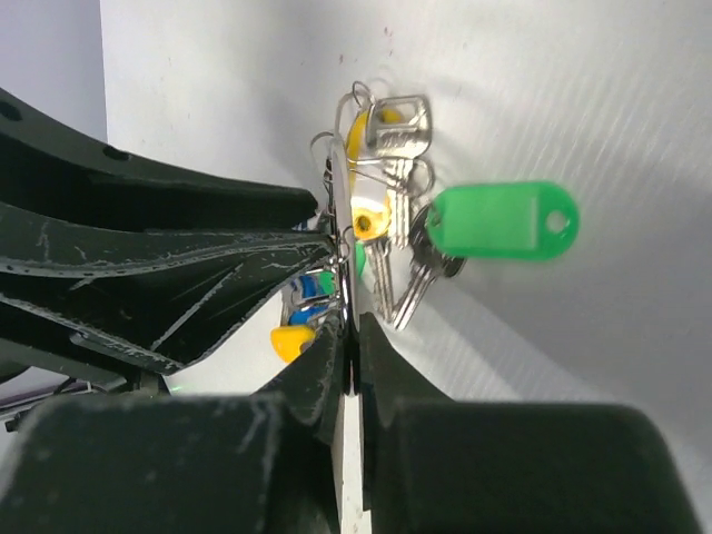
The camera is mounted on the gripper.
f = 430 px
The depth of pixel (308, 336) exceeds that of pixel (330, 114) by three centimetres.
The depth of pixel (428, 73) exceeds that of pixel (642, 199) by four centimetres.
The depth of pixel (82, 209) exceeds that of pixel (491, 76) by three centimetres.
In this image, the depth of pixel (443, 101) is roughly fourteen centimetres.
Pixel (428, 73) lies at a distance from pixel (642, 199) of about eight centimetres.
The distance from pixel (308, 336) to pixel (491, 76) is fifteen centimetres.
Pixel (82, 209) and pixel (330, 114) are ten centimetres apart.
